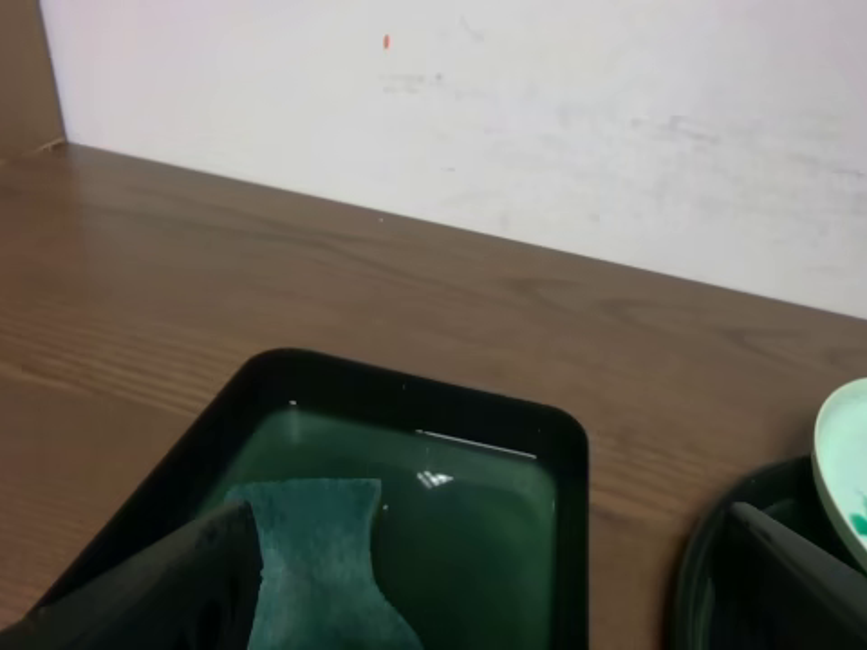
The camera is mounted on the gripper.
delta to the sponge at (322, 560) (gripper frame) ... left: 7.4 cm, down: 13.8 cm, forward: 11.9 cm
